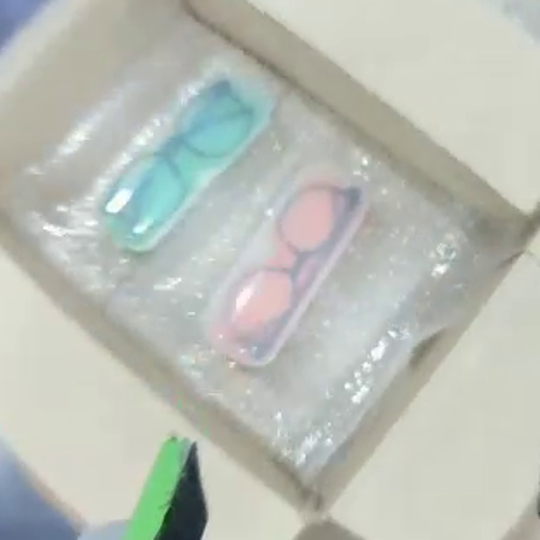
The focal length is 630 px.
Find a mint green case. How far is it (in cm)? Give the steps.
Pixel: (183, 163)
Edges: (112, 238), (249, 91)
Apparent size = sqrt((249 - 112)^2 + (238 - 91)^2) = 201 px
Actual size ≈ 16.3 cm
Depth = focal length * actual size / apparent size = 630 * 16.3 / 201 = 51.1 cm
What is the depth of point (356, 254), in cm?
48.3
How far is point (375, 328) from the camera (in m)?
0.472
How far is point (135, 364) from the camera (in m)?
0.397
